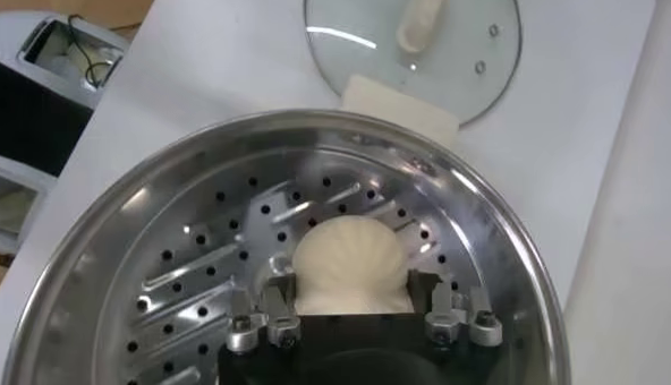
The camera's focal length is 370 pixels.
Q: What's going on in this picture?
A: A gripper holds a pale, bun-shaped item with pleats over a shiny metal steamer with holes in it, while a glass lid lies nearby on a white surface.
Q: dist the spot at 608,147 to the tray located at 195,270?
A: about 514 mm
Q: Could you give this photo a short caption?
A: A gripper with a pleated bun at a metal steamer.
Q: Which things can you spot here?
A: A perforated metal steamer, a pale pleated bun, a glass lid with a light handle, a black gripper and a white tabletop.
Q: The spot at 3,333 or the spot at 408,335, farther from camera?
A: the spot at 3,333
